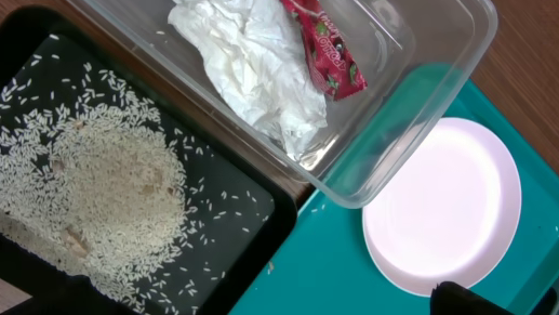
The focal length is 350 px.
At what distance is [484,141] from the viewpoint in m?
0.378

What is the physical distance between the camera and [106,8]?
0.958 feet

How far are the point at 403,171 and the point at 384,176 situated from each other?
127mm

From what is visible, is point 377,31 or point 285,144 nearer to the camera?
point 285,144

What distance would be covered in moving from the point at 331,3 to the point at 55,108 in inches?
10.40

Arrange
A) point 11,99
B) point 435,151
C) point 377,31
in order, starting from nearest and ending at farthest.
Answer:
point 11,99
point 377,31
point 435,151

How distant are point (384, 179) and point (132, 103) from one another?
0.715 ft

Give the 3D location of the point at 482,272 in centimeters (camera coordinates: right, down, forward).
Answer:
(22.2, 12.5, 38.5)

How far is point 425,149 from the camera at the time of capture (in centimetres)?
37.2

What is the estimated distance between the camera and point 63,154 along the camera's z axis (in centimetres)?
29.1

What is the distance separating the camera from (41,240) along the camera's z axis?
0.292 metres

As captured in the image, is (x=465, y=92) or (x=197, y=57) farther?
(x=465, y=92)

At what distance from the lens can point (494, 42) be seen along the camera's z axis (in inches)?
15.47

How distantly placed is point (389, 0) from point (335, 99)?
11.9cm

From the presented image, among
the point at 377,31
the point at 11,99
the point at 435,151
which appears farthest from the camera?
the point at 435,151

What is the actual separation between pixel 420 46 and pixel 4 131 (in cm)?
37.8

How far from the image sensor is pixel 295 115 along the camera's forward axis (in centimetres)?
30.7

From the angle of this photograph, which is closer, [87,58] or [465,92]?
[87,58]

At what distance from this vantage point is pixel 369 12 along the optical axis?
0.347 meters

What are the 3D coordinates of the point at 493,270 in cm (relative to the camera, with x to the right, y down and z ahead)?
(24.9, 13.1, 41.1)

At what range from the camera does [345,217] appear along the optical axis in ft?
1.185

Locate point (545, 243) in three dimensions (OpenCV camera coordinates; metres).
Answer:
(0.319, 0.103, 0.427)

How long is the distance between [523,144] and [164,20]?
0.391 meters
